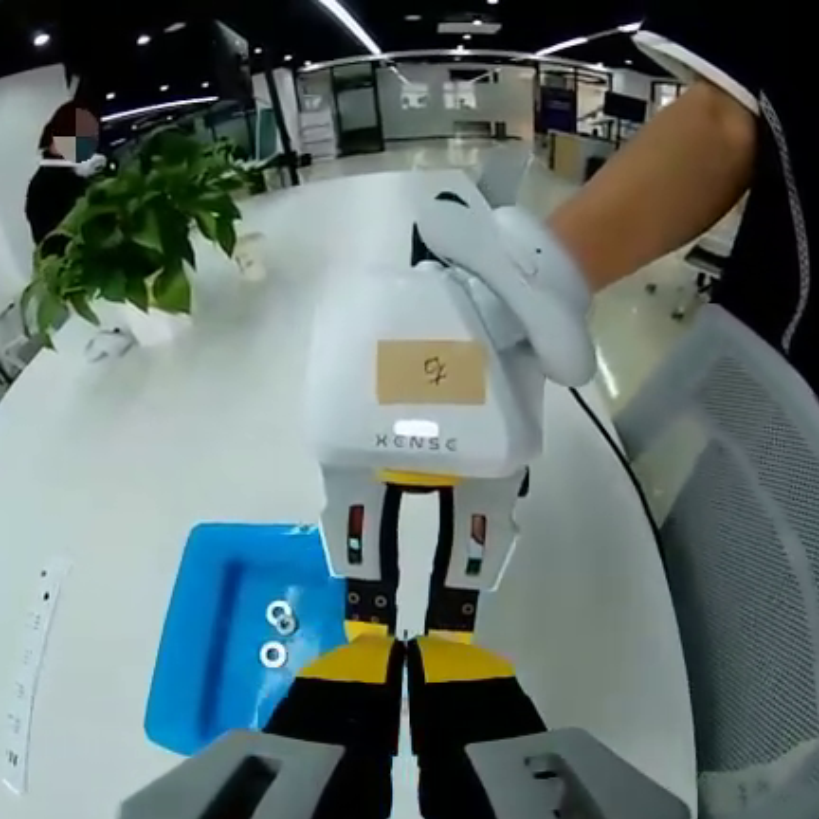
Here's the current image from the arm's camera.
If someone dragged the potted plant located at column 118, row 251 to the blue container located at column 211, row 687, would that drag bring the object closer to the camera or farther from it?
Closer
The tan square sticker is where the blue container located at column 211, row 687 has to end up. Which way does it move, left or right?
Right
Which way must the tan square sticker move to reach the potted plant, left or right?
Left
Is the tan square sticker over 0.028 m across? Yes or no?
No
Is the tan square sticker supposed to come closer to the camera or go farther from the camera to get to the potted plant?
Farther
As the frame is displayed, does the tan square sticker sit down or up from the blue container located at column 211, row 687?
Up
